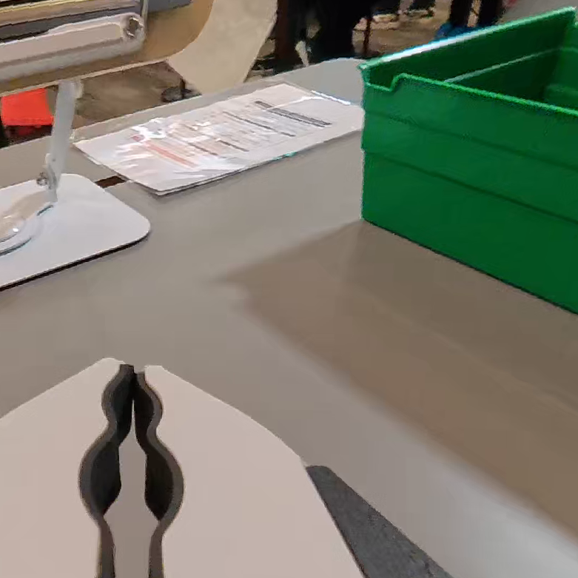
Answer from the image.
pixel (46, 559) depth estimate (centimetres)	7
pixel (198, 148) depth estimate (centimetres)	62
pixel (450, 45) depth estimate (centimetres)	48
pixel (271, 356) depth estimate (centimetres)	34
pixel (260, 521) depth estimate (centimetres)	8
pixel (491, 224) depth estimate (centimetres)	40
